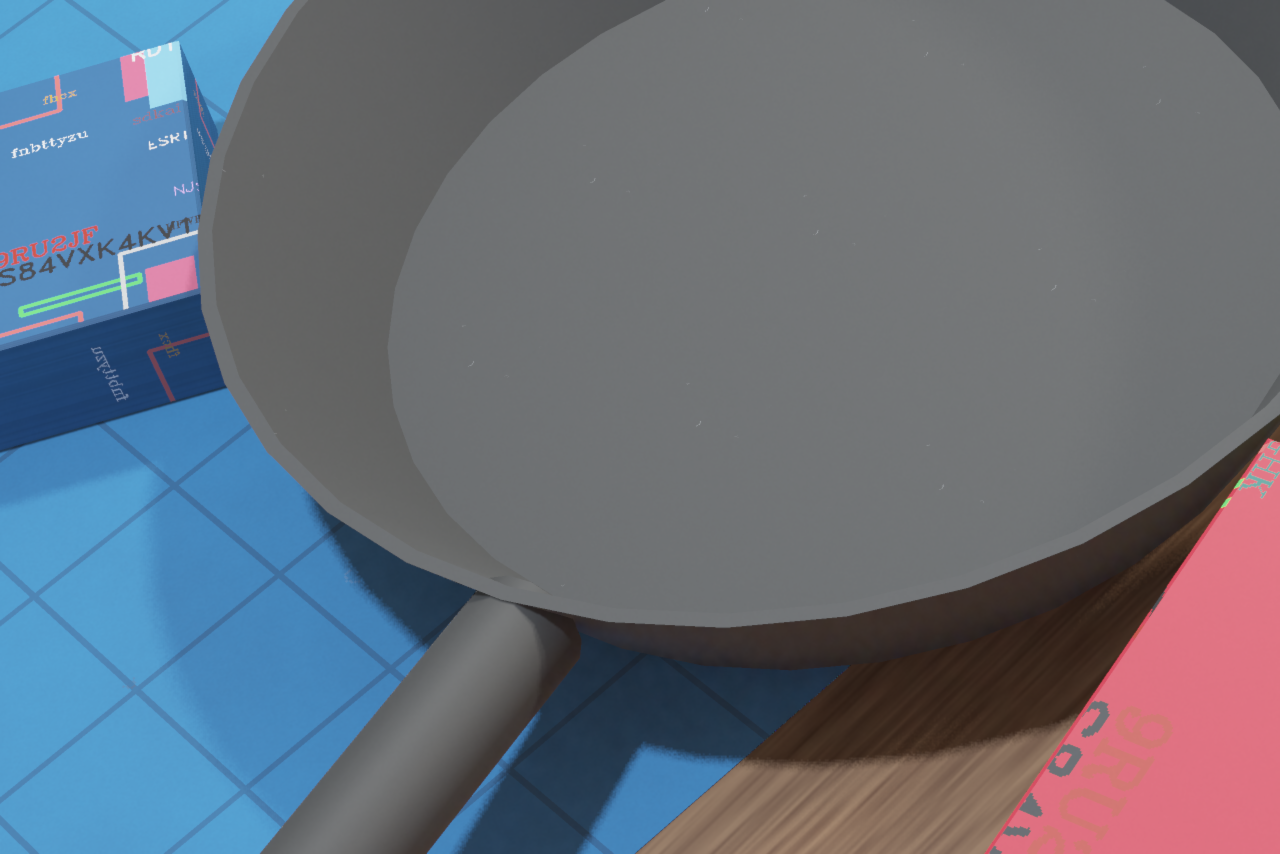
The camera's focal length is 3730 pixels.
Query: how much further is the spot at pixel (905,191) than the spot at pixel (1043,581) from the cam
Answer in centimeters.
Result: 10.1 centimeters.
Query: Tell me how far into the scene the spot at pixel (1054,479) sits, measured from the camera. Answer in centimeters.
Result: 69.3 centimeters.
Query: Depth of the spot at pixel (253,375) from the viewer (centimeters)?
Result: 70.4 centimeters.
